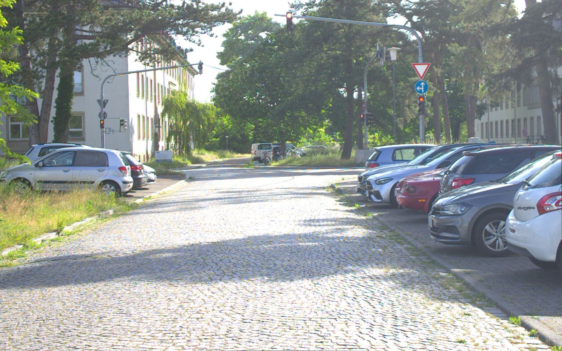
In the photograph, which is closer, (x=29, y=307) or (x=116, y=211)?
(x=29, y=307)

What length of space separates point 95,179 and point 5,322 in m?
19.6

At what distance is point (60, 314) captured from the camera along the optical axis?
9.17 m

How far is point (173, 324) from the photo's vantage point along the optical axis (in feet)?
27.8

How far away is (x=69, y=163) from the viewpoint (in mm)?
27919

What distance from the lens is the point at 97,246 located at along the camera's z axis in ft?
51.3

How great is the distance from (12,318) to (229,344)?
246 centimetres

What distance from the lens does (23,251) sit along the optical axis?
1485 cm

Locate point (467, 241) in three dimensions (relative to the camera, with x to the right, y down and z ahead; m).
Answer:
(2.54, 0.93, 13.55)

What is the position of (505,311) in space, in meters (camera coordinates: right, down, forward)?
(2.18, 1.34, 9.70)

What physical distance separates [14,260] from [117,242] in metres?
2.37

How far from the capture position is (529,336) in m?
8.37

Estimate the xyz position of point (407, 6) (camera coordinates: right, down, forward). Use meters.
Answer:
(9.17, -11.72, 71.46)

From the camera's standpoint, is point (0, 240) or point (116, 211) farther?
point (116, 211)

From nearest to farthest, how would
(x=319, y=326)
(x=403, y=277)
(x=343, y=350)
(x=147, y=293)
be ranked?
(x=343, y=350) → (x=319, y=326) → (x=147, y=293) → (x=403, y=277)

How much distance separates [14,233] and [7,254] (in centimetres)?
154

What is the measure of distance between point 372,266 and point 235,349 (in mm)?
5550

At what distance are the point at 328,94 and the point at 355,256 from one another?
5651cm

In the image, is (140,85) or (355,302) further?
(140,85)

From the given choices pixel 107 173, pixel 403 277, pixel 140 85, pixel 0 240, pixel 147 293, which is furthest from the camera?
pixel 140 85

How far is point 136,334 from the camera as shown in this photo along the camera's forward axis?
8068 millimetres

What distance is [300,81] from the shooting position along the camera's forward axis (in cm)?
7192

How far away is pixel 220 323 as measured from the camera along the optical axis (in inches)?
331
